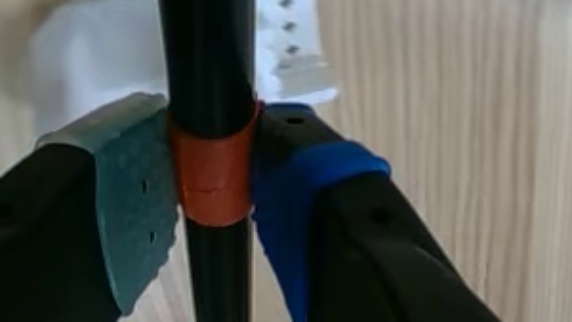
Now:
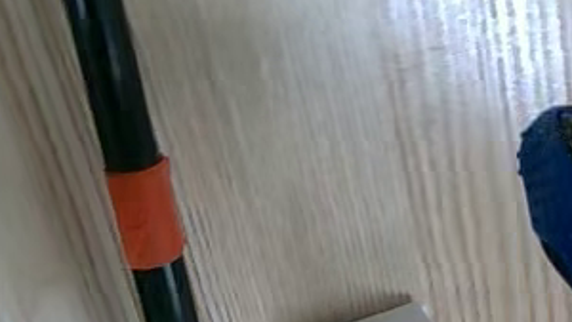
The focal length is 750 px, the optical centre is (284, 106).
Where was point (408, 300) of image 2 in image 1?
out of view
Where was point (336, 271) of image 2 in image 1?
out of view
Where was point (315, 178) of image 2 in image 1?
out of view
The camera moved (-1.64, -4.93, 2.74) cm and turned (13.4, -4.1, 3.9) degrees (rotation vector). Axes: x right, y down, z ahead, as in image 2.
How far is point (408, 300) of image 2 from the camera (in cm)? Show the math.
Match in image 1: out of view, so can't triangulate
Estimated depth: about 20.5 cm
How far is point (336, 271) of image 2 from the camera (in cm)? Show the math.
Match in image 1: out of view, so can't triangulate
Estimated depth: about 19.8 cm
